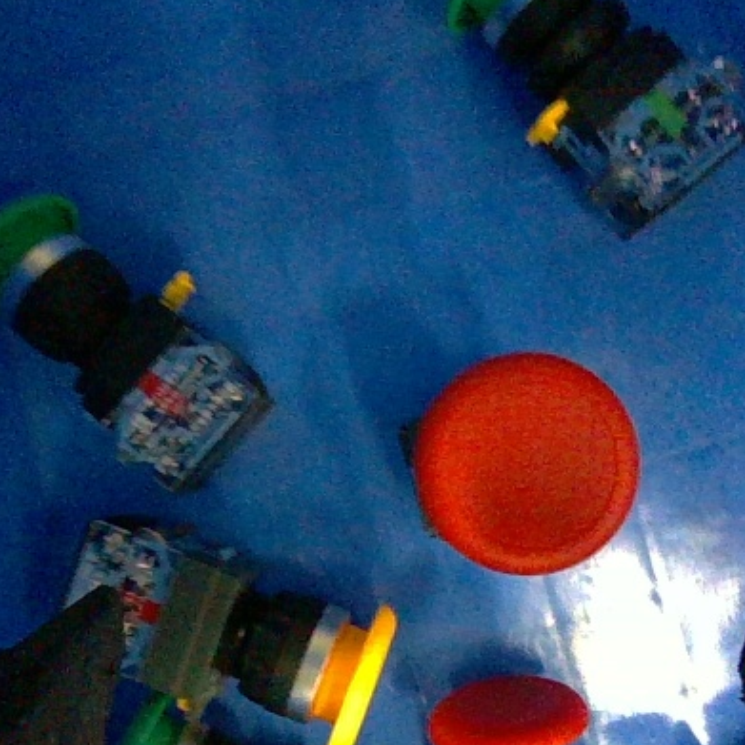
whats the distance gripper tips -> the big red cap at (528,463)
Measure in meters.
0.036
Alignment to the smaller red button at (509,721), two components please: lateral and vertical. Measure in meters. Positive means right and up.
+0.025, -0.067
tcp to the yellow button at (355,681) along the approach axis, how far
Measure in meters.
0.041
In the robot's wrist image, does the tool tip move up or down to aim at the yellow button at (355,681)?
down
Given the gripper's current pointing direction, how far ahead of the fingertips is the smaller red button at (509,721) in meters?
0.040
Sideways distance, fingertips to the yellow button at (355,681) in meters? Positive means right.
-0.009
